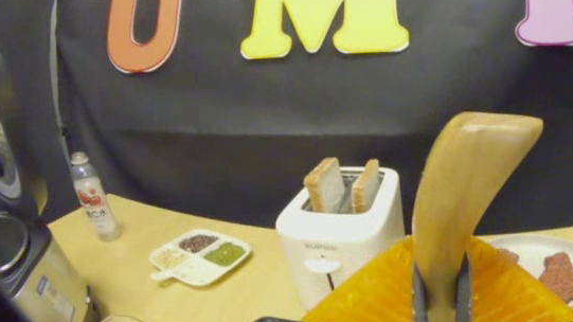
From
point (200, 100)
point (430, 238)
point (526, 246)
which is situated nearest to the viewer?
point (430, 238)

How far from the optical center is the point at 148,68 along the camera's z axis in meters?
0.831

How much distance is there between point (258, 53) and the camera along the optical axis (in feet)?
2.339

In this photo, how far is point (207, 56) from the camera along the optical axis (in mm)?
760

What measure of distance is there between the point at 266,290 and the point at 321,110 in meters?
0.402

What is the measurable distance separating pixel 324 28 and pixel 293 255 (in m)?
0.502

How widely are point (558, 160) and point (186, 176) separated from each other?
2.850 feet

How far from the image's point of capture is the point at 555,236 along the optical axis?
1.465ft

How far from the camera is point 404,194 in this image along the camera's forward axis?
0.663 meters

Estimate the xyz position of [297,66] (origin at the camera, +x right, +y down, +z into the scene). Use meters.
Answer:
(0.015, -0.219, 0.690)

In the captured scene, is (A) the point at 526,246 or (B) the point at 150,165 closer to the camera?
(A) the point at 526,246

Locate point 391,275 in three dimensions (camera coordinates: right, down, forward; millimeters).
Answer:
(34, 48, 115)

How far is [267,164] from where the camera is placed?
75.7 cm

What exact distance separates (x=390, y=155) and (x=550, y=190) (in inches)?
14.07

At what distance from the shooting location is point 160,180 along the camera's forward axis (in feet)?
2.966

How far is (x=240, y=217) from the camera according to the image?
83.5 cm

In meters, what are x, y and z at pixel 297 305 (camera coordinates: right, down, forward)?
(-0.007, 0.230, 0.450)

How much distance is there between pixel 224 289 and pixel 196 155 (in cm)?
41.3

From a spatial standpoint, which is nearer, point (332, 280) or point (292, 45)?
point (332, 280)

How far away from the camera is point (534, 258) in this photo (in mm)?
403

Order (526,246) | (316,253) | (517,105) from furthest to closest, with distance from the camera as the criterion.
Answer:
(517,105)
(526,246)
(316,253)

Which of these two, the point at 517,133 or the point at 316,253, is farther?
the point at 316,253

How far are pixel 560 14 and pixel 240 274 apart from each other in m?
0.801
